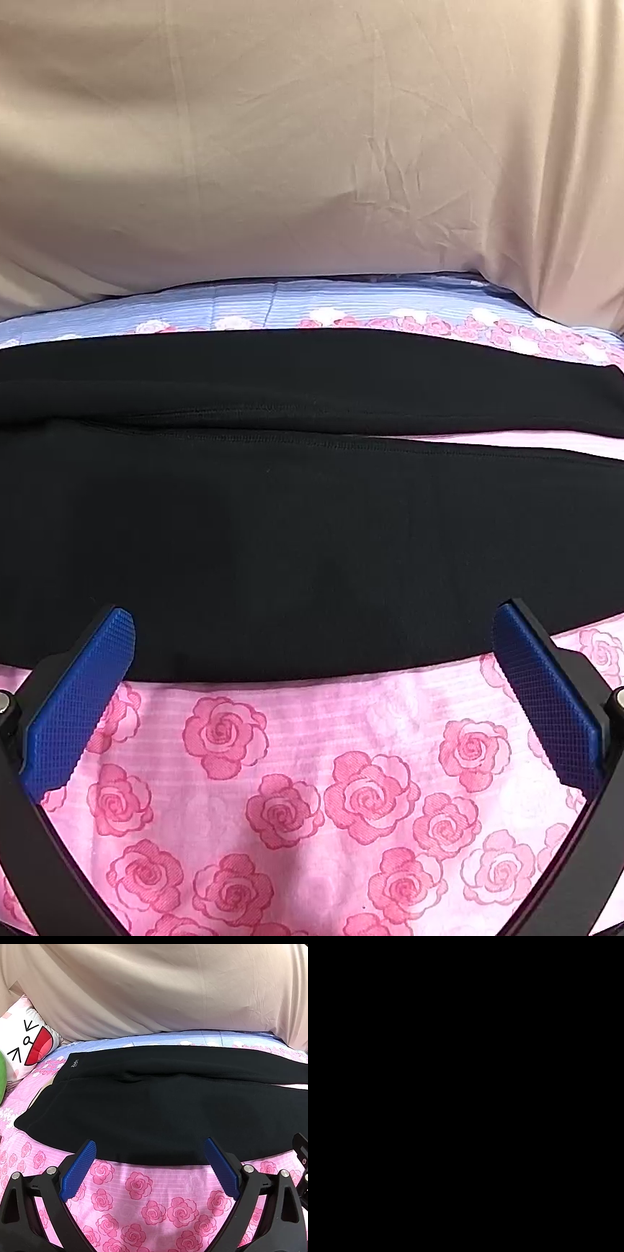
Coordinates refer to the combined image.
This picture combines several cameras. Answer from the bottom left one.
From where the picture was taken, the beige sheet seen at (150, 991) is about 13.6in away.
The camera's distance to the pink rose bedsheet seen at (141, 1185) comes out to 6.5in.
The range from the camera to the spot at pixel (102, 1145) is 8.1in.
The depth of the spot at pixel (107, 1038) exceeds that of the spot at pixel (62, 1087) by 9.1in.
